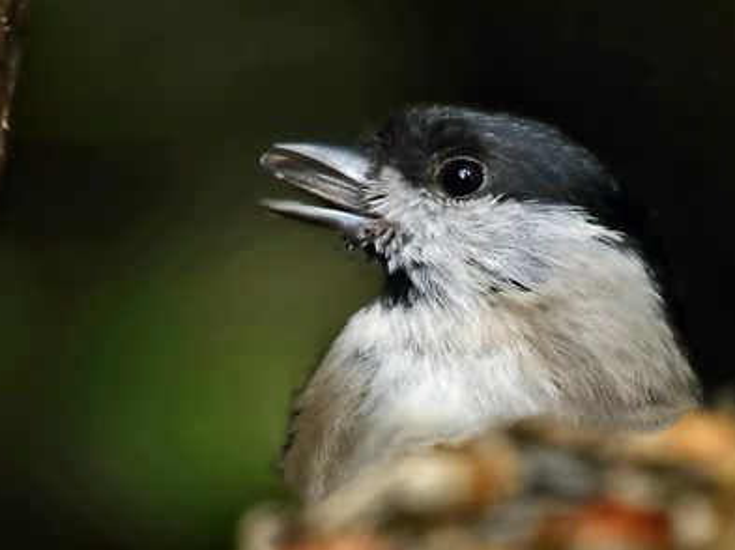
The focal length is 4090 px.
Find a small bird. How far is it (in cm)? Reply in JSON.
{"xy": [479, 292], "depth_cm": 38.9}
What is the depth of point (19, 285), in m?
0.45
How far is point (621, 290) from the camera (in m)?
0.40
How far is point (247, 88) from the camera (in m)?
0.47
